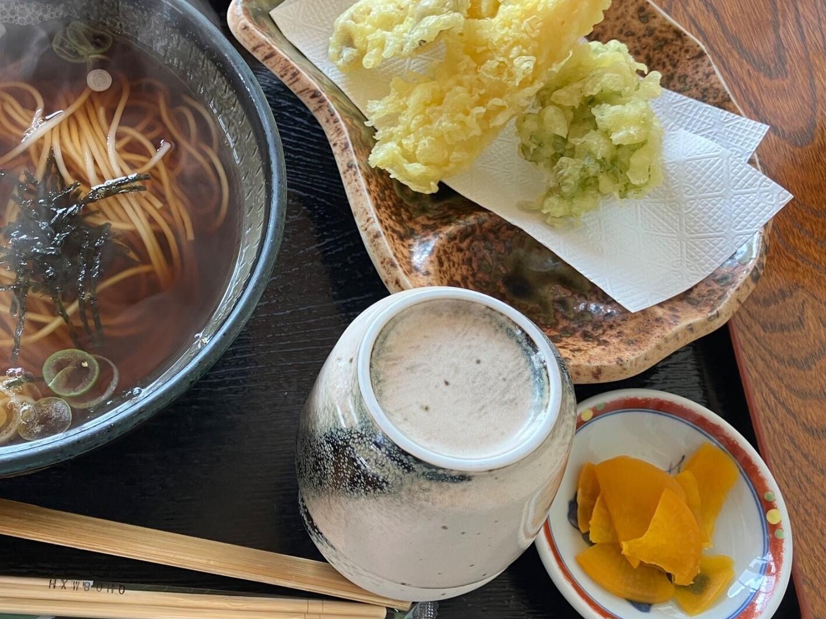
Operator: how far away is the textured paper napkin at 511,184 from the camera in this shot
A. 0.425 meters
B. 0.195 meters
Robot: A
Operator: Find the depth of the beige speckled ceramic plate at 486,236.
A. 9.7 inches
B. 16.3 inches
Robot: B
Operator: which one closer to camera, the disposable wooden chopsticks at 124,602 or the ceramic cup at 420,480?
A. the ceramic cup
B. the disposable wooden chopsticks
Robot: A
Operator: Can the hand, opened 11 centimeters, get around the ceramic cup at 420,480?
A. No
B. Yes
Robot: B
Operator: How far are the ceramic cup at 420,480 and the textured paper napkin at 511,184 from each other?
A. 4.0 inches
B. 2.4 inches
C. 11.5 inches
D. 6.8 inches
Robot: D
